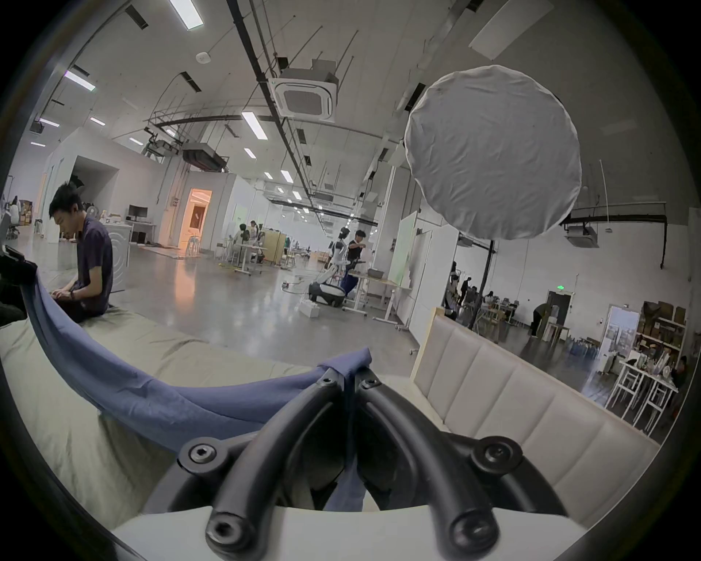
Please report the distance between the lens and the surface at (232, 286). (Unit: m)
approx. 3.576 meters
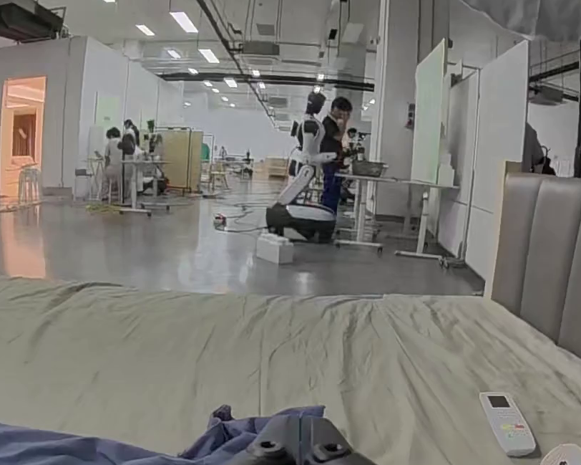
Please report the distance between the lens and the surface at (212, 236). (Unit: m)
approx. 4.248 meters
